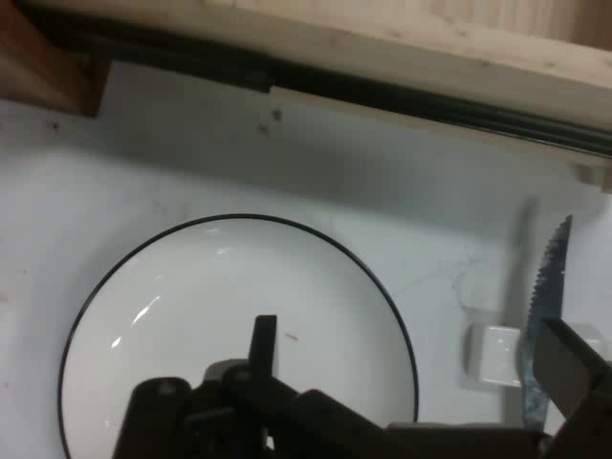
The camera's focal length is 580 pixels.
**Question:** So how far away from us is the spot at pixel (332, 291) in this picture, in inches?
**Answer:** 12.4 in

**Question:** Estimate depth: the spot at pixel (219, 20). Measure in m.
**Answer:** 0.234 m

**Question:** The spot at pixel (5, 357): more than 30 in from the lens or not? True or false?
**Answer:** false

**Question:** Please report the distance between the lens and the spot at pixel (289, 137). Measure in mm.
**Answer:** 329 mm

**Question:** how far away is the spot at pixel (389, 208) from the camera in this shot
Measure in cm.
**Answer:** 32.4 cm

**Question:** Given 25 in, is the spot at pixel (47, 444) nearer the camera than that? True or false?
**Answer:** true

